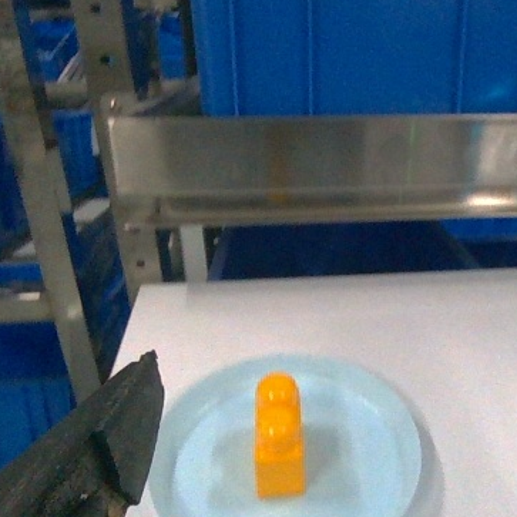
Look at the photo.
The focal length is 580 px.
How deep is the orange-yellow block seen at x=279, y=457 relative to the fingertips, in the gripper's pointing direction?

Approximately 16.8 centimeters

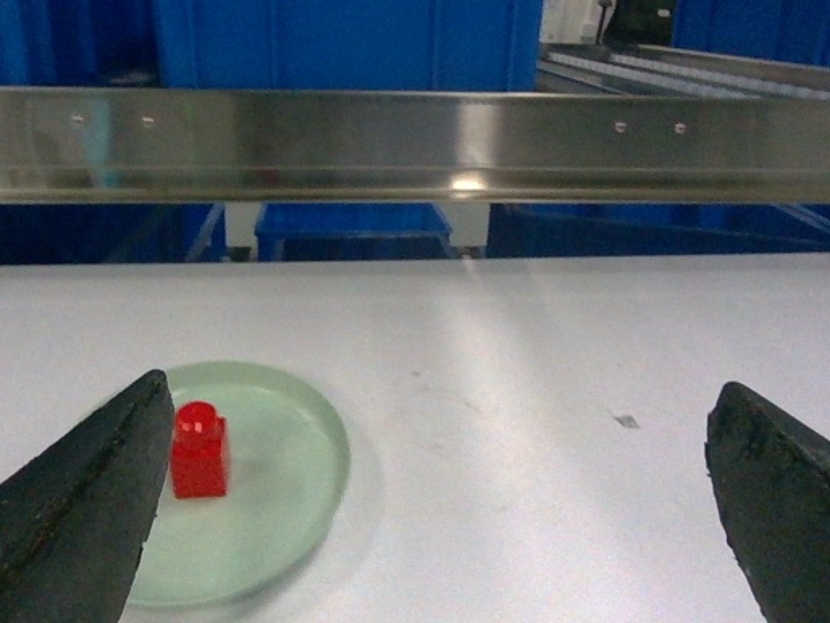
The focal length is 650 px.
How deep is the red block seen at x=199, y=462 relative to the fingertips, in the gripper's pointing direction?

Approximately 18.4 centimeters

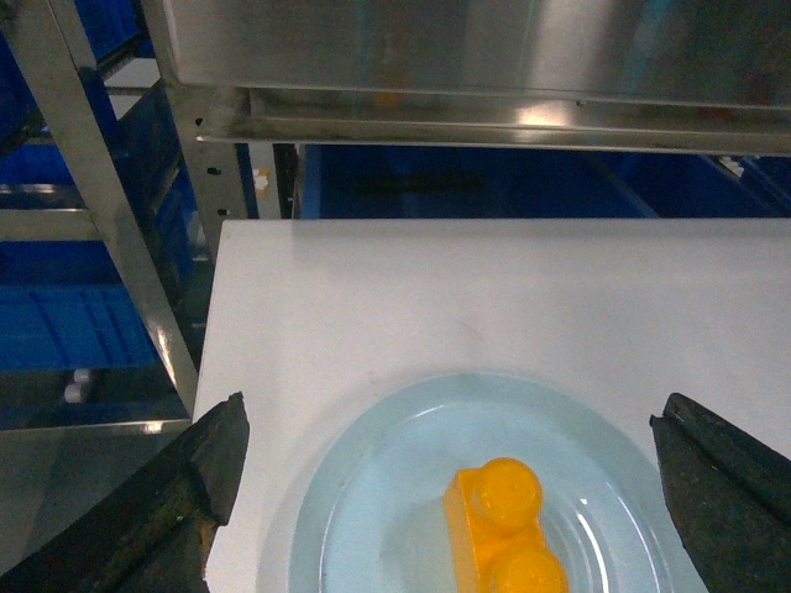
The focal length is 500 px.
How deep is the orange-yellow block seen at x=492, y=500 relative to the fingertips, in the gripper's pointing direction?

Approximately 4.9 centimeters

